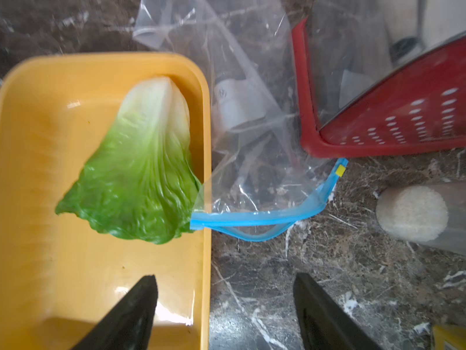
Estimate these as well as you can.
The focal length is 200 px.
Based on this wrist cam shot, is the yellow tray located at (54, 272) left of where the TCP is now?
Yes

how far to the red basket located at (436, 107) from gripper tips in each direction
Right by 15.4 centimetres; up by 6.4 centimetres; forward by 8.7 centimetres

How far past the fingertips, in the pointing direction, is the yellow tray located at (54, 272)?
Approximately 11.7 centimetres

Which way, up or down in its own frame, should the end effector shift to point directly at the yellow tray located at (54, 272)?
Down

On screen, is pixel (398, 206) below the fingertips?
No

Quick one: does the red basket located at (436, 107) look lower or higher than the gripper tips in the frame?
Higher

